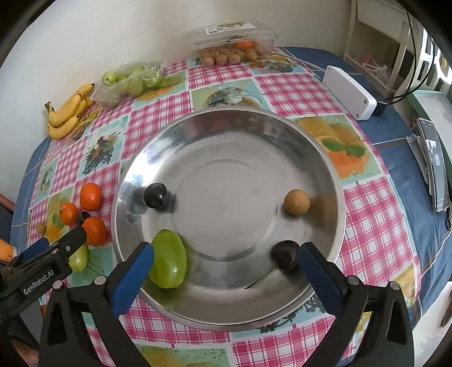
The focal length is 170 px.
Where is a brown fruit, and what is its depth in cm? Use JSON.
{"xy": [296, 202], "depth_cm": 14.9}
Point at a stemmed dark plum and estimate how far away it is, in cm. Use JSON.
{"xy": [286, 254], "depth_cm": 13.3}
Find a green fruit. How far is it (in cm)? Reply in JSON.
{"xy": [169, 258], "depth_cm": 13.3}
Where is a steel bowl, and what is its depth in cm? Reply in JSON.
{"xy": [232, 158], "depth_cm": 20.0}
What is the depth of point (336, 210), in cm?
12.9
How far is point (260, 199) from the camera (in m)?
0.176
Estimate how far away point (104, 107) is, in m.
0.296
